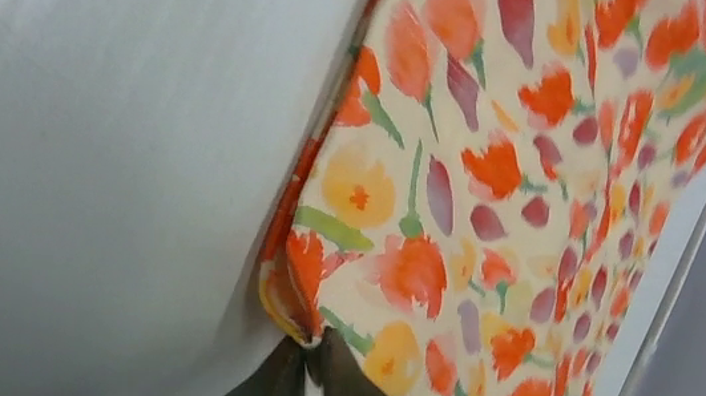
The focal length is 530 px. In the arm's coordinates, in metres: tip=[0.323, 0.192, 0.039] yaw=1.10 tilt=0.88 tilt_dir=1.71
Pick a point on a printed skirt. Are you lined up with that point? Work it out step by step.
Printed skirt: pixel (529, 177)
Spot straight below the gripper: (277, 322)
Gap right in the image ≈ 0.121 m
Gap up in the image ≈ 0.025 m
Image right, in the arm's axes = (cos(yaw), sin(yaw)) = (cos(1.10), sin(1.10)) = (0.454, 0.891)
Image up, in the arm's axes = (-sin(yaw), cos(yaw)) = (-0.891, 0.454)
Move = gap right · image right + gap up · image up = 0.121 · (0.454, 0.891) + 0.025 · (-0.891, 0.454) = (0.033, 0.119) m
New position = tip + move = (0.323, 0.192) + (0.033, 0.119) = (0.356, 0.311) m
Length of the move = √(0.033² + 0.119²) = 0.123 m
Lined up (within 0.02 m)? 0.123 ≥ 0.02, so no
